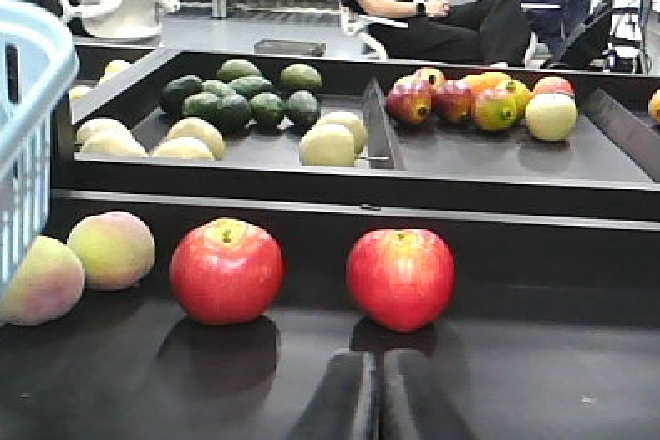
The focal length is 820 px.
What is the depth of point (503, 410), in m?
0.637
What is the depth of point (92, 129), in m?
1.037
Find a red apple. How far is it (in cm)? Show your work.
Position in the image: (401, 270)
Opposite edges: (348, 281), (453, 281)
Apparent size = 453 - 348 = 105 px
Physical size ≈ 9.4 cm
Depth = focal length * physical size / apparent size = 820 * 9.4 / 105 = 73.4 cm
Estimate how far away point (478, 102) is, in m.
1.396
